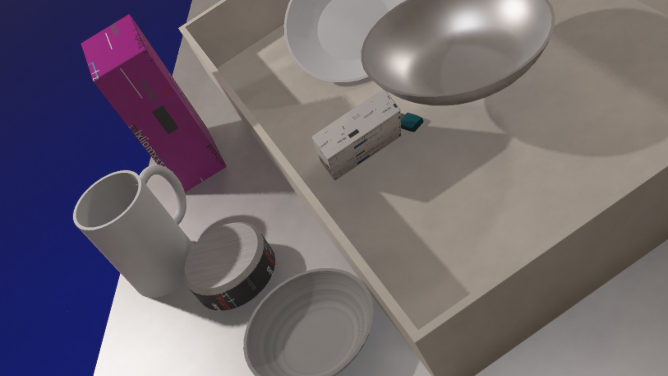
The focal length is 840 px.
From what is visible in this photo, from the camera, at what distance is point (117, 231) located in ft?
2.539

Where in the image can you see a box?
(358, 134)

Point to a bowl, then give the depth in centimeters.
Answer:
(458, 42), 85.3 centimeters

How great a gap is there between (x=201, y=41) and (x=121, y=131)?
1794mm

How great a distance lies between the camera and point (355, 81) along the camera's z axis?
0.949 metres

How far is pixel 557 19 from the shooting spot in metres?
0.882

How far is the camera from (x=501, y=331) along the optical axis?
0.626 meters

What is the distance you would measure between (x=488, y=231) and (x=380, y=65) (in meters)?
0.205

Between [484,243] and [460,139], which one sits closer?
[484,243]

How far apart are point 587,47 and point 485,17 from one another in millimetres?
104

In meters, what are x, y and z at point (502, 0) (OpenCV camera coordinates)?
(0.167, -0.186, 0.838)

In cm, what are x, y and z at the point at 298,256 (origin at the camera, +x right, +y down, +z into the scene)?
(-3.4, 6.5, 80.1)

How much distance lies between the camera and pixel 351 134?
0.781 meters

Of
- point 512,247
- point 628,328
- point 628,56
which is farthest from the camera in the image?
point 628,56

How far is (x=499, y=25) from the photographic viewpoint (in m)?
0.838

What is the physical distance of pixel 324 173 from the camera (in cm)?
86.3

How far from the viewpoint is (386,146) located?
0.853 m

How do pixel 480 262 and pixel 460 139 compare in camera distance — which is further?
pixel 460 139

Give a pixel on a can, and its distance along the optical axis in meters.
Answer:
(229, 266), 0.776 meters

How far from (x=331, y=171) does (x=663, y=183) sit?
1.037 ft
